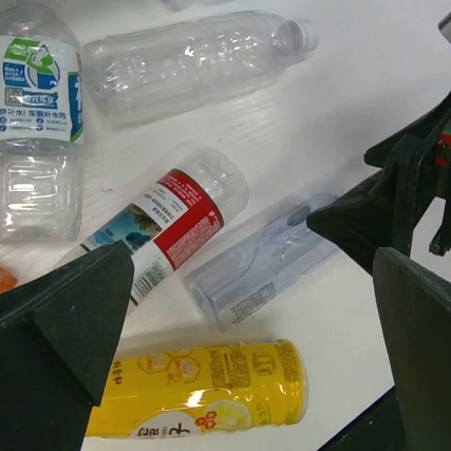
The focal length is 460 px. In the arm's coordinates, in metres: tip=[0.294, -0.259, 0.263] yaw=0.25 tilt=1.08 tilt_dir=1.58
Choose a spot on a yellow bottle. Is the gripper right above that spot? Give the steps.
Yellow bottle: at (226, 388)
Spot straight below the gripper: (146, 260)
Error right in the image ≈ 0.061 m
Error up in the image ≈ -0.092 m
Image right, in the arm's axes = (cos(yaw), sin(yaw)) = (cos(0.25), sin(0.25)) = (0.969, 0.247)
Image up, in the arm's axes = (-sin(yaw), cos(yaw)) = (-0.247, 0.969)
Move = error right · image right + error up · image up = 0.061 · (0.969, 0.247) + (-0.092) · (-0.247, 0.969) = (0.082, -0.074) m
New position = tip + move = (0.294, -0.259) + (0.082, -0.074) = (0.376, -0.333) m
Distance to move = √(0.082² + (-0.074)²) = 0.110 m
Lined up (within 0.02 m)? 0.110 ≥ 0.02, so no
